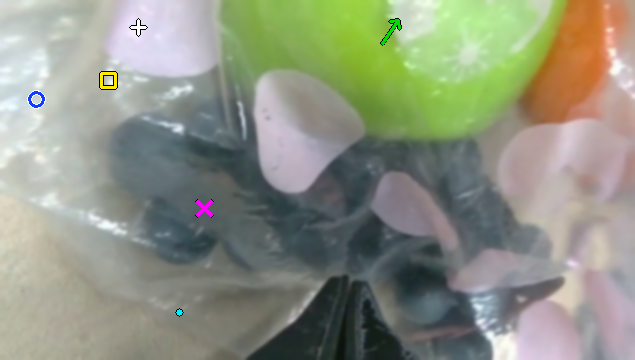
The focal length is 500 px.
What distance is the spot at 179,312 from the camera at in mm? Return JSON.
{"value_mm": 137}
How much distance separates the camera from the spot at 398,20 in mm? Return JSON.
{"value_mm": 83}
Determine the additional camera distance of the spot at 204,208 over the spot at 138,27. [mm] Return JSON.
{"value_mm": 22}
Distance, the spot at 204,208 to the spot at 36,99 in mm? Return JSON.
{"value_mm": 42}
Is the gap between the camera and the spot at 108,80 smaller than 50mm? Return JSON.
{"value": false}
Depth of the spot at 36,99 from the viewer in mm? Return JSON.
{"value_mm": 115}
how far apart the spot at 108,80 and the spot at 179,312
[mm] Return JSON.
{"value_mm": 62}
